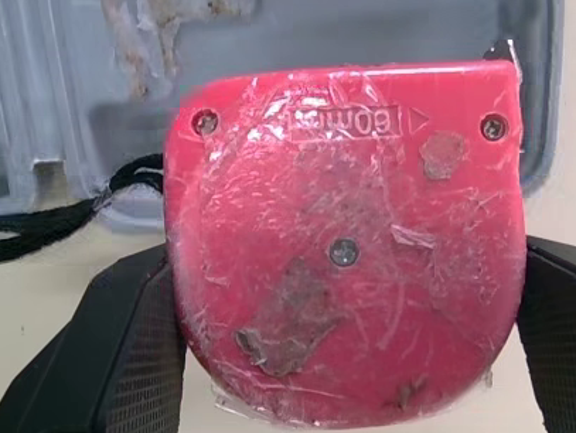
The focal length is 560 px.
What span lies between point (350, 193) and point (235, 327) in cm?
2.8

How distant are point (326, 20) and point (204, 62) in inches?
1.28

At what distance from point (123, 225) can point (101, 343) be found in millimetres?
78

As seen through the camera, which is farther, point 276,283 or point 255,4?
point 255,4

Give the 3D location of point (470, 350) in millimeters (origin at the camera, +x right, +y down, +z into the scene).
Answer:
(29, 21, 88)

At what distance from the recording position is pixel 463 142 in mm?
87

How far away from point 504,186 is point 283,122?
36 mm

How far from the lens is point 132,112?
14.1 centimetres

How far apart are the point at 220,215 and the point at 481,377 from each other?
0.049 m

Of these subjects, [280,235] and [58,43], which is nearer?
[280,235]

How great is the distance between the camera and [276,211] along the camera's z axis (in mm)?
87

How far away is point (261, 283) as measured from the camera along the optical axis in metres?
0.088

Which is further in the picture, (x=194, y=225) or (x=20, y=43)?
(x=20, y=43)

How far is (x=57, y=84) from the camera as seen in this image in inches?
5.26

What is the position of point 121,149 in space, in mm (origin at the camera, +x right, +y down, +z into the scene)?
(-43, -17, 142)

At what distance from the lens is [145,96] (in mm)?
141

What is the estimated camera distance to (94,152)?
0.140 m

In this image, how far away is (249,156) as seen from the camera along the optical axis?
0.087m

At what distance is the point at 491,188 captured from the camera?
87 millimetres

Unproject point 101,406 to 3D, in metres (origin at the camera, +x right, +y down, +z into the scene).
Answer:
(-0.020, 0.021, 0.061)
